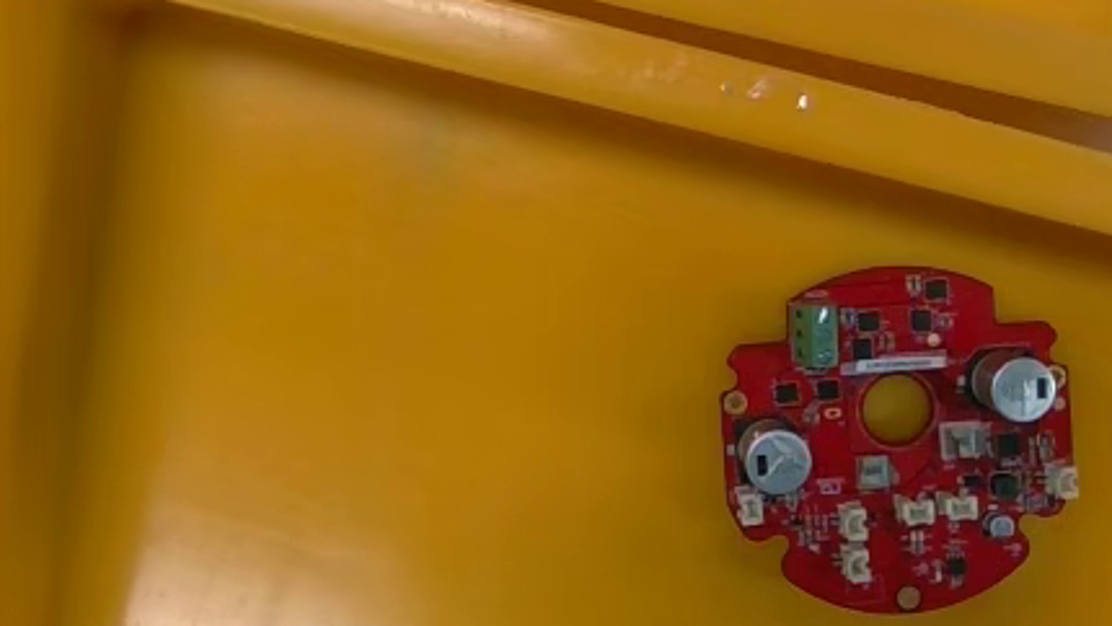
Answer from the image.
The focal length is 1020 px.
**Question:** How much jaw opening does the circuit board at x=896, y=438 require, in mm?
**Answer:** 90 millimetres

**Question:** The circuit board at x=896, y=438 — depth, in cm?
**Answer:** 27 centimetres

